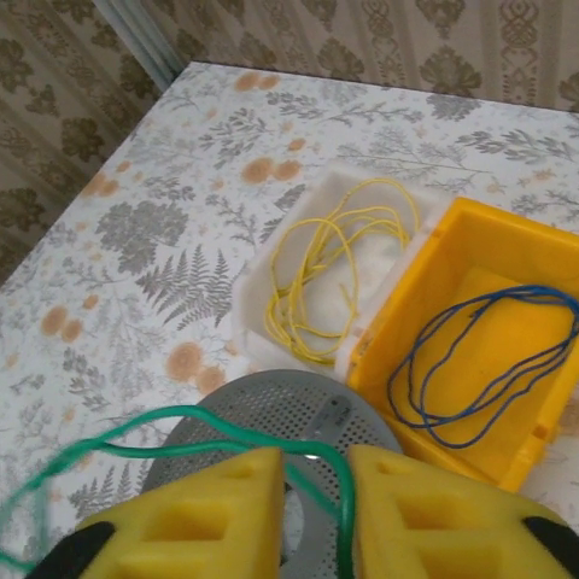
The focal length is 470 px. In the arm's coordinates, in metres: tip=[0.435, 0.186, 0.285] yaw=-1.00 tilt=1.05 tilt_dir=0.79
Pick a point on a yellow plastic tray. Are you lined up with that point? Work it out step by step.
Yellow plastic tray: pixel (481, 250)
Where the gripper would land if it went straight down: (459, 550)
Offset right in the picture ≈ 0.056 m
Offset up in the picture ≈ 0.197 m
Picture right, in the arm's axes = (cos(yaw), sin(yaw)) = (cos(-1.00), sin(-1.00)) = (0.540, -0.841)
Picture up, in the arm's axes = (-sin(yaw), cos(yaw)) = (0.841, 0.540)
Move = offset right * picture right + offset up * picture up = 0.056 * (0.540, -0.841) + 0.197 * (0.841, 0.540) = (0.196, 0.059) m
Goal = tip + move = (0.435, 0.186) + (0.196, 0.059) = (0.631, 0.245) m
Length of the move = sqrt(0.196^2 + 0.059^2) = 0.205 m
Lined up (within 0.02 m)? 0.205 >= 0.02, so no
